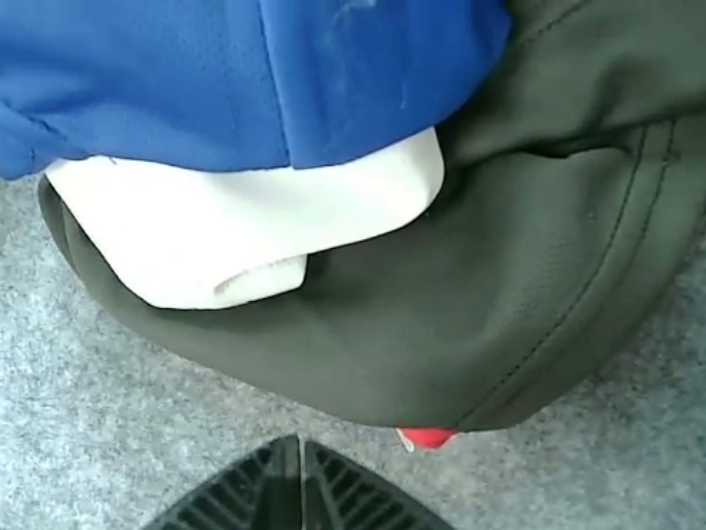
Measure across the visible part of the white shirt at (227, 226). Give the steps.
Physical size ≈ 8.4 cm
Edge pixels: (90, 238), (424, 210)
Size in pixels = sqrt((424 - 90)^2 + (238 - 210)^2) = 335 px
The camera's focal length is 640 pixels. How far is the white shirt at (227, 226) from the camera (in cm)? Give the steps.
Depth = focal length * physical size / size in pixels = 640 * 8.4 / 335 = 16.0 cm
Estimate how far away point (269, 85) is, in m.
0.12
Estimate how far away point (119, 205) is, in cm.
15.3
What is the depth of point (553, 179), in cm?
15.1
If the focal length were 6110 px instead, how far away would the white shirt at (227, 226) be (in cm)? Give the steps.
Depth = focal length * physical size / size in pixels = 6110 * 8.4 / 335 = 153.2 cm
